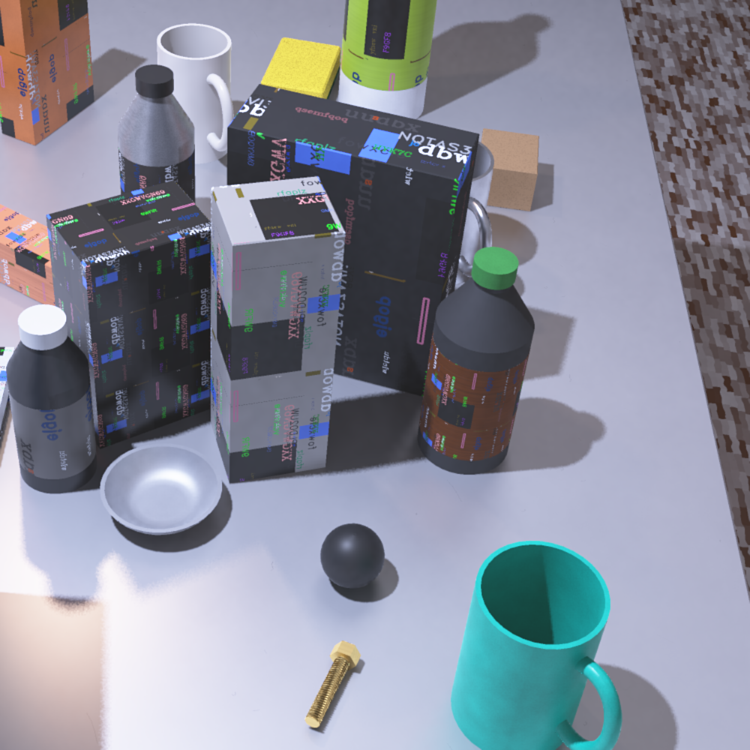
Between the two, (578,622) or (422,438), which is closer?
(578,622)

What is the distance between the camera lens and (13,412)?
0.871 m

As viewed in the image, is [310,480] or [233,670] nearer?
[233,670]

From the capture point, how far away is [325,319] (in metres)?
0.850

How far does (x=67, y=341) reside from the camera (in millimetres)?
849

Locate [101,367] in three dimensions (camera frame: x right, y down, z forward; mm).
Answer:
(-188, -5, 893)

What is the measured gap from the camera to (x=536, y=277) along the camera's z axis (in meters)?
1.139

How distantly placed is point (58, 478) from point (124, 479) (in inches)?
1.77

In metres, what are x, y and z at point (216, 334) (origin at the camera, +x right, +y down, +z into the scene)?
(-0.109, -0.028, 0.890)

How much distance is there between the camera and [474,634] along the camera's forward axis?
0.742m

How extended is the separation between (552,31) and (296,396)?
0.762m

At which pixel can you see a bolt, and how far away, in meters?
(341,664), 0.810 meters

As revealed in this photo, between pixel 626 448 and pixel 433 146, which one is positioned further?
pixel 626 448

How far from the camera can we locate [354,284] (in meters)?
0.960

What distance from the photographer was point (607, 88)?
1397 millimetres

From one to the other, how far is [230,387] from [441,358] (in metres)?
0.147

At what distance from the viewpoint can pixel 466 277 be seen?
1125 millimetres

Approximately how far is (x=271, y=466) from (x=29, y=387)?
0.183 metres

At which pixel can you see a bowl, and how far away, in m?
[160,488], 0.914 m
